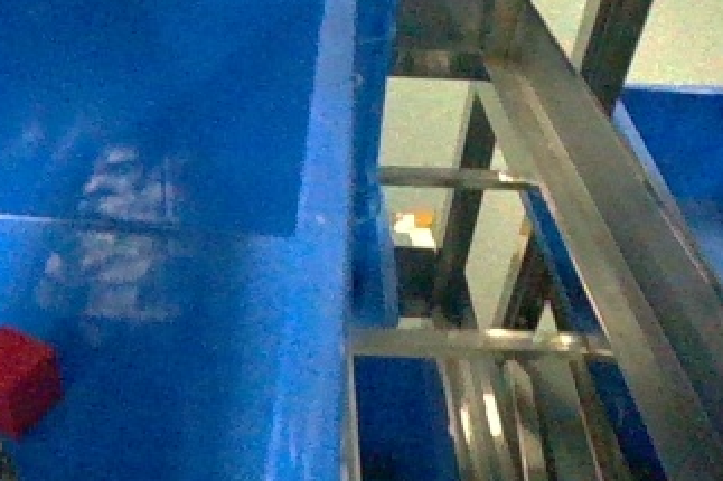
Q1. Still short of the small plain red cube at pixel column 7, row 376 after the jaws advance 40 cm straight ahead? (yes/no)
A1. No.

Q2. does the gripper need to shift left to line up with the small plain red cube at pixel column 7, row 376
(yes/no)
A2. Yes.

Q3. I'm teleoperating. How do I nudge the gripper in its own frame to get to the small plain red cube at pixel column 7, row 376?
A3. Left: 15.6 cm / down: 18.6 cm / forward: 26.6 cm.

